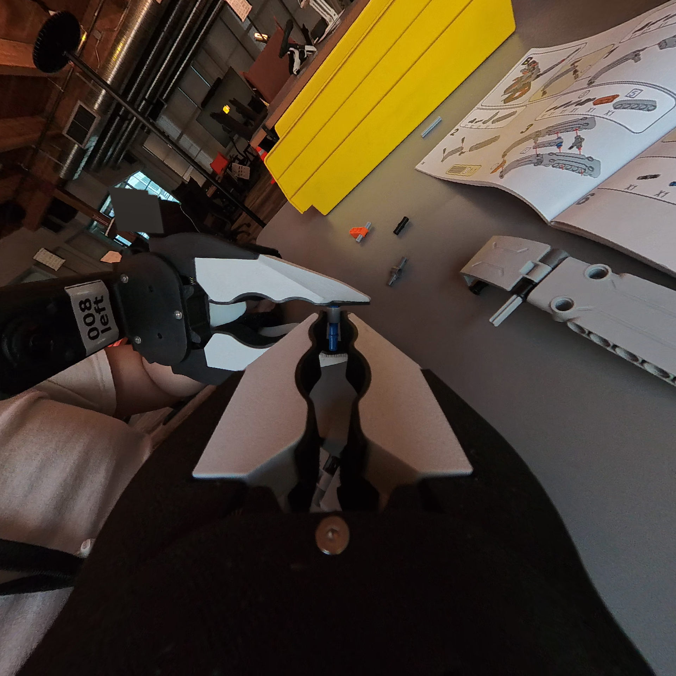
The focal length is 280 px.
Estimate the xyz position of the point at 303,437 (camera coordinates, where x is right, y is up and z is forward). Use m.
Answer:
(-0.009, -0.025, 0.072)

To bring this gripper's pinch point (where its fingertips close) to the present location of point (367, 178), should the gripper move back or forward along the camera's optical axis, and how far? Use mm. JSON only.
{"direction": "forward", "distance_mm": 206}

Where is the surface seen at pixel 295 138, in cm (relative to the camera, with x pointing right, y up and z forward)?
(-4.7, 22.3, 31.8)

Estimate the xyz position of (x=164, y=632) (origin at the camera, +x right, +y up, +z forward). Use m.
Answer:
(-0.024, -0.042, 0.040)

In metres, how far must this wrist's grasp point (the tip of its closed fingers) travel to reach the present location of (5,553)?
0.23

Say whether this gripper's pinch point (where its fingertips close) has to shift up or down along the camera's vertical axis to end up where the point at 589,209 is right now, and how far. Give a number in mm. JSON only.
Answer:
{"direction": "up", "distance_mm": 47}

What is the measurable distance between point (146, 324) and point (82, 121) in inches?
274.72

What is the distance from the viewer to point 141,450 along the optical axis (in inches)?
10.91

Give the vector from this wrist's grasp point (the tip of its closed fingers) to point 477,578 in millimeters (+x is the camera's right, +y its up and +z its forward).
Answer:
(24, -51, -108)

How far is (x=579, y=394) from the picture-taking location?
10.8cm

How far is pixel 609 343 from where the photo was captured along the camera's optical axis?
9.7cm

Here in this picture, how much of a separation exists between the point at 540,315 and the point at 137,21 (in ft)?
22.74

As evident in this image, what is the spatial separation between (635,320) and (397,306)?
0.12 metres

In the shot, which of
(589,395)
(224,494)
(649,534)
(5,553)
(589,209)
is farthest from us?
(5,553)

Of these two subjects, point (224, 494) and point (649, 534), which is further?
point (649, 534)

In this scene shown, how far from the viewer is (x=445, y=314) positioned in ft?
0.56

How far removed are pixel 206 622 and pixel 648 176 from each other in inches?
8.04

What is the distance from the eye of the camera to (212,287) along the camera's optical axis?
16.5 cm

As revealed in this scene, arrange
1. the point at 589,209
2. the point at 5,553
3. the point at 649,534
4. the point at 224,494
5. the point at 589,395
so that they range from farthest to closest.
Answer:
1. the point at 5,553
2. the point at 589,209
3. the point at 589,395
4. the point at 649,534
5. the point at 224,494

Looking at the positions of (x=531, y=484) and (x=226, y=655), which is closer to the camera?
(x=226, y=655)

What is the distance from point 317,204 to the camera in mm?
379

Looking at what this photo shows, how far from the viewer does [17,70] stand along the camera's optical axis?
11.137 ft

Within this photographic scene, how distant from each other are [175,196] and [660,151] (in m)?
3.93

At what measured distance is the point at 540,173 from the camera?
0.15 meters

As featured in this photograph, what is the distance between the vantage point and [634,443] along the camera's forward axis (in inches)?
3.63

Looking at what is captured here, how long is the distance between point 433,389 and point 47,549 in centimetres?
25.2
